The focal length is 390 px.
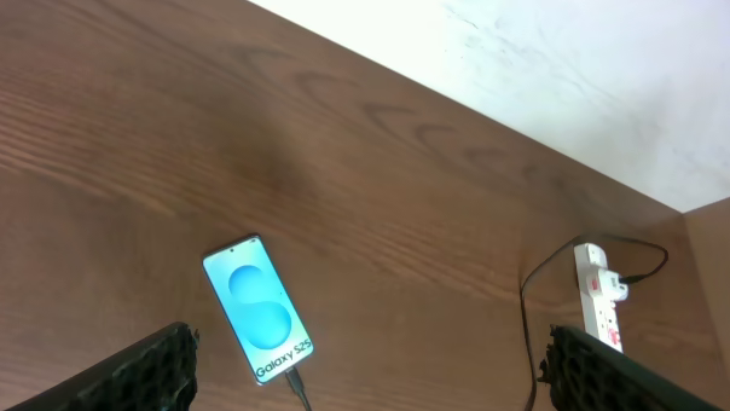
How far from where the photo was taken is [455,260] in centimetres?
57.9

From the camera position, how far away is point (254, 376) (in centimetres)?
40.2

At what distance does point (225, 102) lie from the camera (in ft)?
1.652

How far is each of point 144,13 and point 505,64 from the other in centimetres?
52.7

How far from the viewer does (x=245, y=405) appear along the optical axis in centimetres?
39.0

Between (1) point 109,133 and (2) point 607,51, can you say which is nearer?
(1) point 109,133

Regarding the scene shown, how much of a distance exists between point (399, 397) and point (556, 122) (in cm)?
57.2

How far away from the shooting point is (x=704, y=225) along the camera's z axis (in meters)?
0.915

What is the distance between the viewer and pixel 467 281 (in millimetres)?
575

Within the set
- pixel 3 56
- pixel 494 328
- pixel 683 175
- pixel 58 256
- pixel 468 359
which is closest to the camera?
pixel 58 256

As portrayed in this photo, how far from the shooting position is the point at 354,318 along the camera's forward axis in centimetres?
47.5

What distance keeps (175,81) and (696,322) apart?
1.075 m

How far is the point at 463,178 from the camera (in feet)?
2.139

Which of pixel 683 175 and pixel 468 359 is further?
pixel 683 175

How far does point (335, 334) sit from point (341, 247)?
0.352 ft

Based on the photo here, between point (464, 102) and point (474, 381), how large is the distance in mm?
470

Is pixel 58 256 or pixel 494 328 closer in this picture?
pixel 58 256

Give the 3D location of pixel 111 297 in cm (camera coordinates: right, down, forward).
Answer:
(-24.0, 8.8, 37.3)

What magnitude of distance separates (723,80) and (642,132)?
0.143 meters

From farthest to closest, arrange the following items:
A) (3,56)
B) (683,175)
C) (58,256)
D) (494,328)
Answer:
1. (683,175)
2. (494,328)
3. (3,56)
4. (58,256)

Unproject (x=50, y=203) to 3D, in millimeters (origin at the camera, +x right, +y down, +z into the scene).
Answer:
(-303, -2, 378)

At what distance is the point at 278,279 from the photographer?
44.2 centimetres

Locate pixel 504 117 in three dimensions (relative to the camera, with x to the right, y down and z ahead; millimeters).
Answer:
(266, -167, 742)
